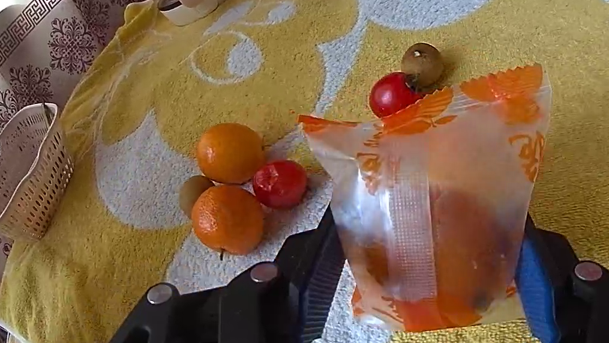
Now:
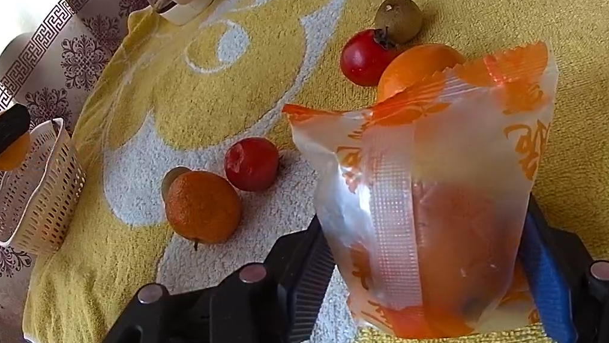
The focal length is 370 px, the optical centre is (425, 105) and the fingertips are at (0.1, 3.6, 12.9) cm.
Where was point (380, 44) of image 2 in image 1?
[411, 88]
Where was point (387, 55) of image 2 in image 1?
[415, 98]
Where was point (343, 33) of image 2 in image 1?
[363, 67]
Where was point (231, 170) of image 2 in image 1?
[262, 188]
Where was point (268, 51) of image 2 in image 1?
[284, 72]
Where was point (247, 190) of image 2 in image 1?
[272, 207]
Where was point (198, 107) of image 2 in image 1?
[208, 117]
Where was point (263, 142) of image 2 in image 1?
[292, 164]
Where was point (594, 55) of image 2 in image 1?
[593, 117]
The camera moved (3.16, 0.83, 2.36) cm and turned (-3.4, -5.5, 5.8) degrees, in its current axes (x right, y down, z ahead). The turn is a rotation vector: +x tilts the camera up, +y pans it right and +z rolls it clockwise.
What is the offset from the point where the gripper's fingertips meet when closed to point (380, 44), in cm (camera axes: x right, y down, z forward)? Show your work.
Match in image 1: (411, 88)
Lens distortion: small
With the camera's turn undone = (411, 88) rotated by (3.4, 5.5, -5.8) degrees = (444, 66)
Disparity in x = 444 − 380 = 64 px
Pixels from centre = 444 − 425 = 19 px
Depth = (focal length × move right − pixels from centre × move ahead) / disparity = (370 × 3.16 − 19 × 2.36) / 64 = (1169.2 − 44.84) / 64 = 1124.36 / 64 = 17.6 cm
Right of the camera = (x − centre x) × depth / focal length = (380 − 425) × 17.6 / 370 = -2.1 cm
Down from the camera = (y − centre y) × depth / focal length = (44 − 105) × 17.6 / 370 = -2.9 cm
From the fingertips = (right, down, depth) − fingertips = (-2.1, -2.9, 17.6) − (0.1, 3.6, 12.9) = (-2.2, -6.5, 4.7) cm
Between the fingers? no
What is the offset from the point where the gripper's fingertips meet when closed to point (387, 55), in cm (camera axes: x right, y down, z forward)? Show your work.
Match in image 1: (415, 98)
Lens distortion: small
With the camera's turn undone = (415, 98) rotated by (3.4, 5.5, -5.8) degrees = (449, 75)
Disparity in x = 449 − 387 = 62 px
Pixels from centre = 449 − 425 = 24 px
Depth = (focal length × move right − pixels from centre × move ahead) / disparity = (370 × 3.16 − 24 × 2.36) / 62 = (1169.2 − 56.64) / 62 = 1112.56 / 62 = 17.9 cm
Right of the camera = (x − centre x) × depth / focal length = (387 − 425) × 17.9 / 370 = -1.8 cm
Down from the camera = (y − centre y) × depth / focal length = (55 − 105) × 17.9 / 370 = -2.4 cm
From the fingertips = (right, down, depth) − fingertips = (-1.8, -2.4, 17.9) − (0.1, 3.6, 12.9) = (-1.9, -6.0, 5.0) cm
Between the fingers? no
